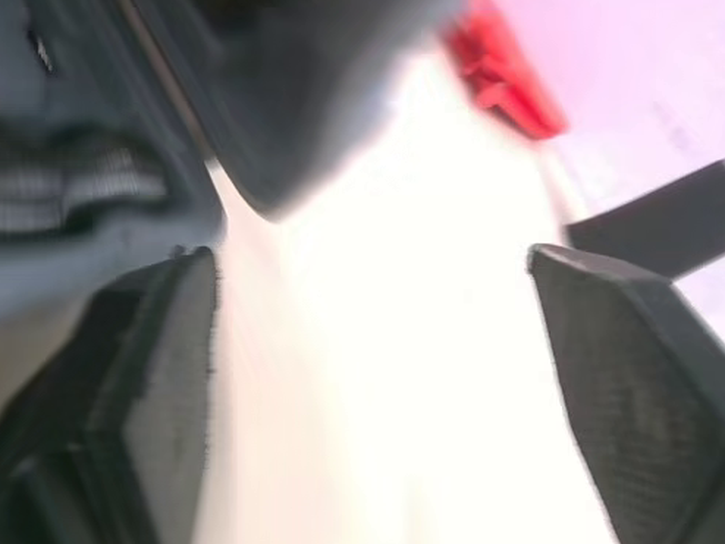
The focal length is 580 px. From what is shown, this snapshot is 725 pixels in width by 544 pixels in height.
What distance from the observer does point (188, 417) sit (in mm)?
73

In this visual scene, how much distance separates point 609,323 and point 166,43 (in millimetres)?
106

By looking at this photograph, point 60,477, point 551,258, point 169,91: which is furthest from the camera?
point 169,91

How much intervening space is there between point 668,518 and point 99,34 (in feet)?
0.42

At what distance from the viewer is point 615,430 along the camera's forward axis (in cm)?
7.5

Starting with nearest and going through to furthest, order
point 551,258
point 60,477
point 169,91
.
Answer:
point 60,477
point 551,258
point 169,91

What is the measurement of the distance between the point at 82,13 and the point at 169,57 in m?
0.02

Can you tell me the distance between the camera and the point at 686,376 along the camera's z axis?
63 mm

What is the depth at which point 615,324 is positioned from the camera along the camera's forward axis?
0.07 metres

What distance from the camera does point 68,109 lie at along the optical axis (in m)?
0.10

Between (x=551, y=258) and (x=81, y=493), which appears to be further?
(x=551, y=258)

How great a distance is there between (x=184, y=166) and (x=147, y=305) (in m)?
0.05

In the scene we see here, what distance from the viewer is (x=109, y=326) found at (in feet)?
0.21

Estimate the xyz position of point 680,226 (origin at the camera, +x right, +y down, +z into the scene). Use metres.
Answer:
(0.236, -0.034, 0.439)

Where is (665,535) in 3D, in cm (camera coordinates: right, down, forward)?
(3.4, 3.0, 6.7)

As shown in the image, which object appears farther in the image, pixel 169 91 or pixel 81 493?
pixel 169 91

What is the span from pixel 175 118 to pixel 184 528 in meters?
0.08

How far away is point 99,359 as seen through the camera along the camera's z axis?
0.06m

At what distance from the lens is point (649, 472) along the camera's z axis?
2.71 inches

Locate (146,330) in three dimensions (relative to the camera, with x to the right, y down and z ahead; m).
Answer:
(-0.025, 0.007, 0.065)

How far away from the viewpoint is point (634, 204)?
471 millimetres
